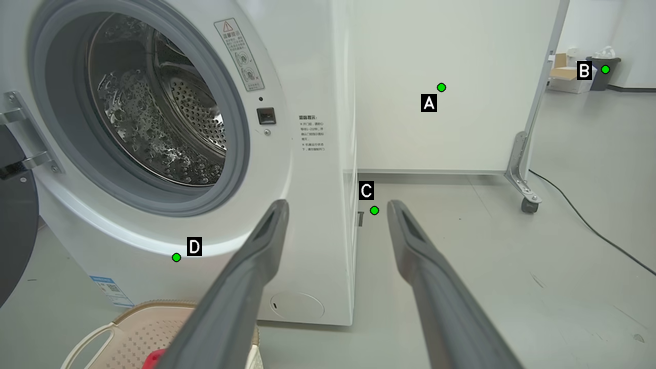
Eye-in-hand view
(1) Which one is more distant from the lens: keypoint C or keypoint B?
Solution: keypoint B
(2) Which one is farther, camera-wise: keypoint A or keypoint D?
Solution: keypoint A
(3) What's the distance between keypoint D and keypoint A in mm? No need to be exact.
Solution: about 851 millimeters
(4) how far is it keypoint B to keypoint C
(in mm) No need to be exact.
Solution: about 2863 millimeters
